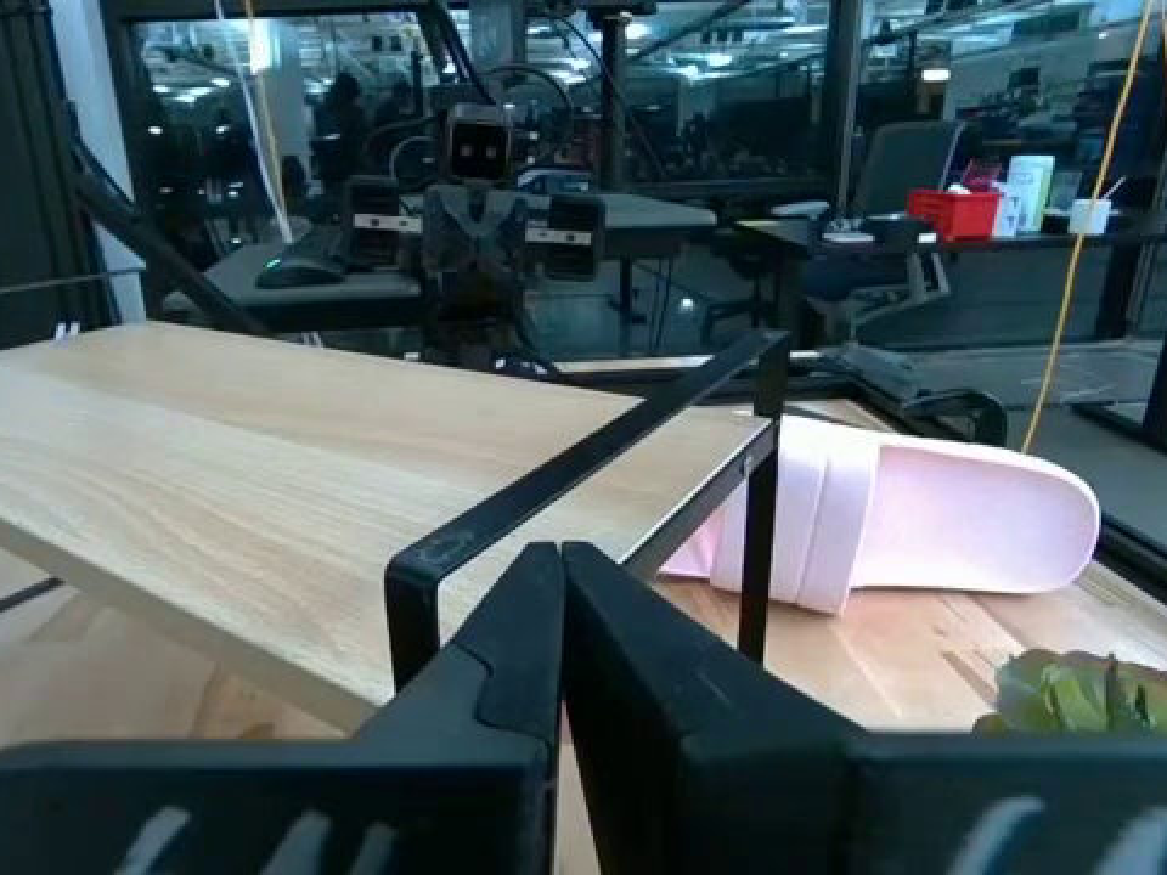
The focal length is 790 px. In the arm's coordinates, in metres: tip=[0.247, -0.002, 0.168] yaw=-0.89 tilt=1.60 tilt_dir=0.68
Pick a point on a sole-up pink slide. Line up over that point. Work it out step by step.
Sole-up pink slide: at (910, 511)
Spot straight below the gripper: (563, 828)
Gap right in the picture ~ 0.219 m
Gap up in the picture ~ 0.302 m
Picture right, in the arm's axes = (cos(yaw), sin(yaw)) = (cos(-0.89), sin(-0.89)) = (0.629, -0.777)
Picture up, in the arm's axes = (-sin(yaw), cos(yaw)) = (0.777, 0.629)
Move = gap right * picture right + gap up * picture up = 0.219 * (0.629, -0.777) + 0.302 * (0.777, 0.629) = (0.372, 0.020) m
Goal = tip + move = (0.247, -0.002) + (0.372, 0.020) = (0.619, 0.018) m
Distance to move = sqrt(0.372**2 + 0.020**2) = 0.373 m
Lined up to begin with (within 0.02 m)? 0.373 >= 0.02, so no
